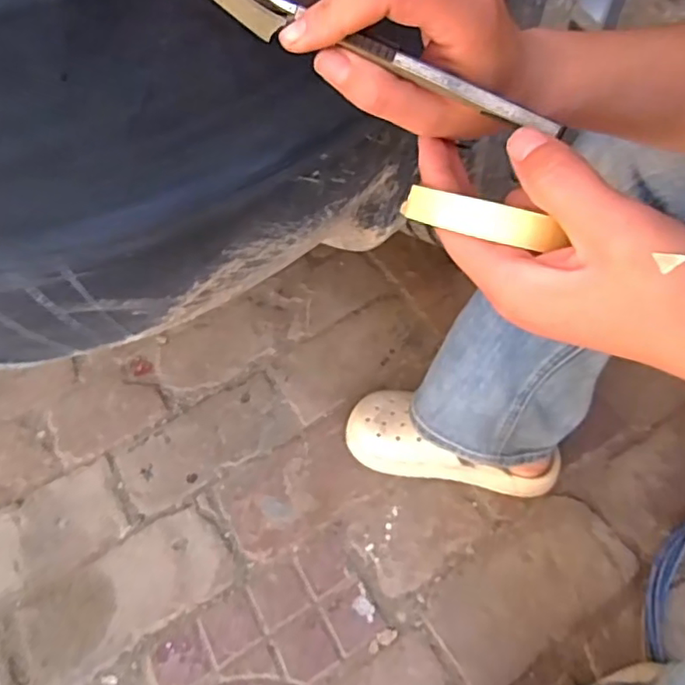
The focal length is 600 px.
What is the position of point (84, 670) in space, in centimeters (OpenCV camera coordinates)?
(-27.6, 33.9, 69.3)

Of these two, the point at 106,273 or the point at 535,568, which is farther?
the point at 535,568

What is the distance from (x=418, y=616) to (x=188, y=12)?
654mm

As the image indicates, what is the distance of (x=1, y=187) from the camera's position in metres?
0.25

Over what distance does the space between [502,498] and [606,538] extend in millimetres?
116

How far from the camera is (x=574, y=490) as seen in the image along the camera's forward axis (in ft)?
2.51

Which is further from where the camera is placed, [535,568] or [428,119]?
[535,568]

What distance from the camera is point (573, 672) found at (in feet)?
2.23

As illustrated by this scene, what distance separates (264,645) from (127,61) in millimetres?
634

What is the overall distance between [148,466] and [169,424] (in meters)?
0.06

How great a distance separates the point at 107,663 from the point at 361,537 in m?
0.30

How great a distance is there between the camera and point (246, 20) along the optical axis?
25.3 cm

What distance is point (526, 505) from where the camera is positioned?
29.92 inches

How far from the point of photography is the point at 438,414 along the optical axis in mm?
662

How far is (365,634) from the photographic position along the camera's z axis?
2.297ft

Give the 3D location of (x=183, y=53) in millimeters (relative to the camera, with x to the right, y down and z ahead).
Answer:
(-69, -126, 243)

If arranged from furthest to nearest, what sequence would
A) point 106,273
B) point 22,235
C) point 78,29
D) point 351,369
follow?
point 351,369
point 106,273
point 22,235
point 78,29

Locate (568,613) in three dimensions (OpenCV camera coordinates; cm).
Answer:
(24.0, 28.0, 70.8)

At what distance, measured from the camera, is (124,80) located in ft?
0.78

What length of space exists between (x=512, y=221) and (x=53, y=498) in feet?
2.41

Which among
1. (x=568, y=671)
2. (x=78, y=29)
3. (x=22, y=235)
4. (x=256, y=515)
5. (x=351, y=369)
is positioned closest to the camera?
(x=78, y=29)

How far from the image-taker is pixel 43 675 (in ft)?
2.27

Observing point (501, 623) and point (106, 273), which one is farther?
point (501, 623)
